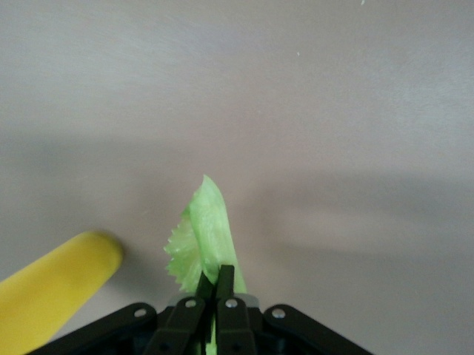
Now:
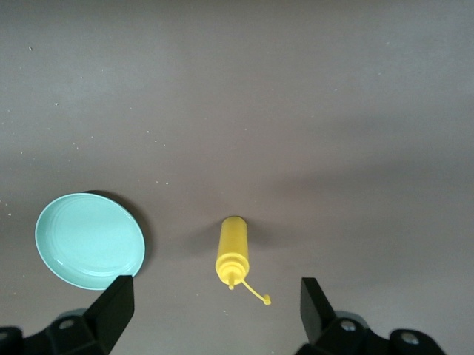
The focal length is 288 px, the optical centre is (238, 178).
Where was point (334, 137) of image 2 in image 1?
[334, 112]
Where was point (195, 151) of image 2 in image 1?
[41, 77]
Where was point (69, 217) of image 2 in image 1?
out of view
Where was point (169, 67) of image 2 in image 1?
out of view
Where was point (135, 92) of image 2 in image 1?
out of view
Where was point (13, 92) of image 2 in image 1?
out of view
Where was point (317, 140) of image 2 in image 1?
[296, 110]
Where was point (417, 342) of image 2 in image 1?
on the gripper
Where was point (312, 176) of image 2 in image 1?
[271, 188]
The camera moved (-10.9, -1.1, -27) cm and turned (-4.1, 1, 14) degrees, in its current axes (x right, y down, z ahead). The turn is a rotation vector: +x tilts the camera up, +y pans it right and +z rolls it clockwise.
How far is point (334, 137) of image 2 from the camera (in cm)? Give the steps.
Match in image 1: (334, 112)
Lens distortion: small
With the camera's turn undone = (334, 112) rotated by (4.1, -1, -14) degrees = (309, 69)
Disparity in y = 69 − 137 = -68 px
Pixels from centre = 69 − 178 = -109 px
Depth = (focal length × move down − pixels from centre × move ahead) / disparity = (288 × (-1.1) − (-109) × (-27)) / (-68) = (-316.8 − 2943) / (-68) = -3259.8 / (-68) = 47.9 cm
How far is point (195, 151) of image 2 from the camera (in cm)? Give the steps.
Match in image 1: (41, 77)
Lens distortion: small
With the camera's turn undone = (41, 77) rotated by (4.1, -1, -14) degrees = (7, 106)
Disparity in x = 7 − 195 = -188 px
Pixels from centre = 7 − 238 = -231 px
Depth = (focal length × move right − pixels from centre × move ahead) / disparity = (288 × (-10.9) − (-231) × (-27)) / (-188) = (-3139.2 − 6237) / (-188) = -9376.2 / (-188) = 49.9 cm
